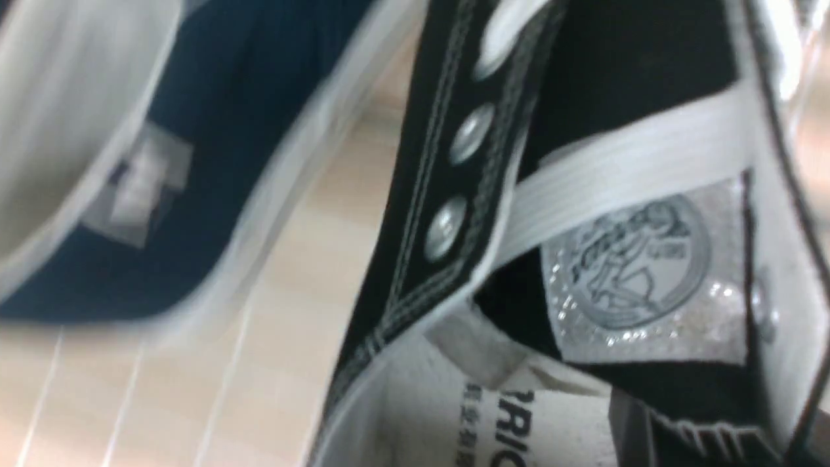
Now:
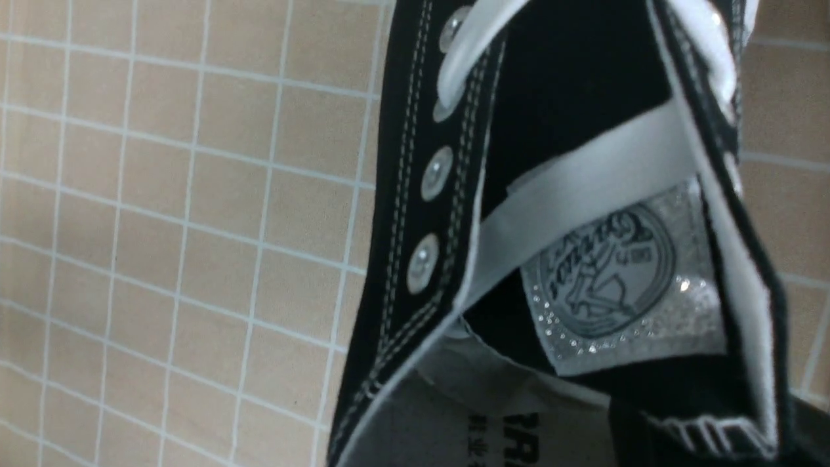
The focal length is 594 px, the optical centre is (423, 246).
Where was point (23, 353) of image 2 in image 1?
out of view
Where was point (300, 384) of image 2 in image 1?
out of view
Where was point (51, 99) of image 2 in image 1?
out of view
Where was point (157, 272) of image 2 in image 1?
out of view
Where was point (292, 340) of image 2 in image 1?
out of view
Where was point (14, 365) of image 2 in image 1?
out of view
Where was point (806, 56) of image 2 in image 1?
out of view
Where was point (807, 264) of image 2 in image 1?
out of view
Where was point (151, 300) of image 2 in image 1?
out of view
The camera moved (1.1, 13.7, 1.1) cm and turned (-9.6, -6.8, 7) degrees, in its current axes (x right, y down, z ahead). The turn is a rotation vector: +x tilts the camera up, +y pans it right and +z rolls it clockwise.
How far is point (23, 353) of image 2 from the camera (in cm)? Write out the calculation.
In image 1: out of view, so can't triangulate
Depth by eye ≈ 37.5 cm
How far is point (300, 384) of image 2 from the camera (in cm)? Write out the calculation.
In image 1: out of view, so can't triangulate
Depth by eye ≈ 29.9 cm
